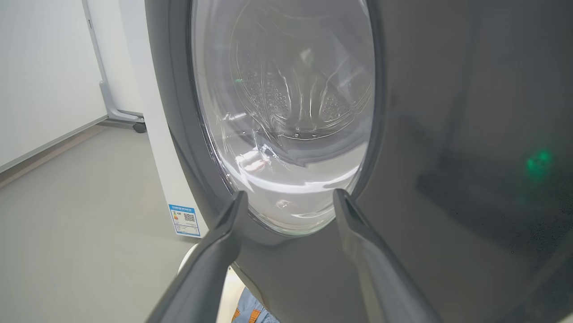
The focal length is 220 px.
- the depth at pixel (53, 272), in m?
- 0.498 meters.
- Is pixel (53, 19) farther from the camera than pixel (164, 145), or is it the other way around?
- Pixel (53, 19).
- How far away from the viewer does pixel (162, 219) sit, in m?
- 0.675 meters.
- How far is pixel (83, 272) from me, looking through this camera, in m?
- 0.509 meters.
- Pixel (129, 110) is how far from the camera, in m?
- 1.105 meters.
- From the camera, how far is pixel (132, 143), in m?
- 1.031 meters.
